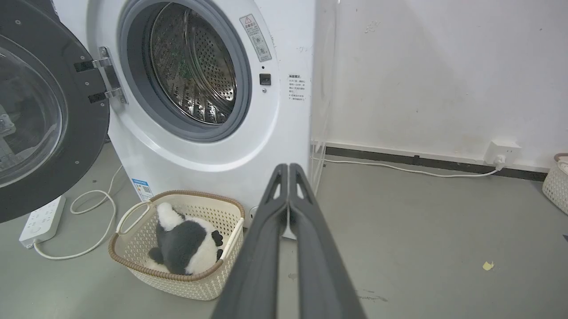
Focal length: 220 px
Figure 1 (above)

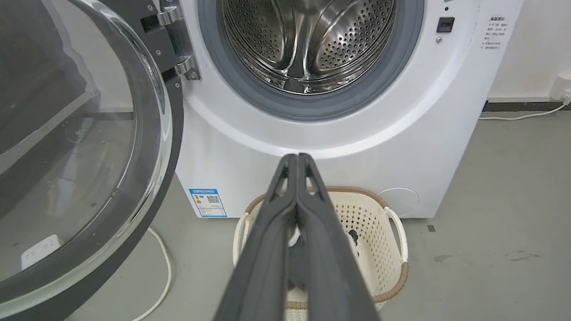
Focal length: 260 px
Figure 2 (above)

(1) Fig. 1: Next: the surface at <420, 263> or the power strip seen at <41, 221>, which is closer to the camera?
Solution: The surface at <420, 263>
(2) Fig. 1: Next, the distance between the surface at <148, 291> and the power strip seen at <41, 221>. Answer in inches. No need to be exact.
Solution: 22 inches
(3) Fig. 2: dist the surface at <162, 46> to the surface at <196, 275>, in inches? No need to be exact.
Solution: 20 inches
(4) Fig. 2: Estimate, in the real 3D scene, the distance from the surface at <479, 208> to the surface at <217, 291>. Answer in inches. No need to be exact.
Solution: 28 inches
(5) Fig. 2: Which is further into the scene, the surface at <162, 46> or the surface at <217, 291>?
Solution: The surface at <217, 291>
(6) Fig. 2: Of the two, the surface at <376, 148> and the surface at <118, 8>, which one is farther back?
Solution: The surface at <376, 148>
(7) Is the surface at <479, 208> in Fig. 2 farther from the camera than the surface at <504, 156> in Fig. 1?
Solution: No
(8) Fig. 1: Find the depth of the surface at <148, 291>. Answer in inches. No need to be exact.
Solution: 22 inches
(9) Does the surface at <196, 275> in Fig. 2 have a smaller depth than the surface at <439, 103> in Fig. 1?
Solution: Yes
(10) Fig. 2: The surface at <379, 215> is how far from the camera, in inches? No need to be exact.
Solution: 21 inches
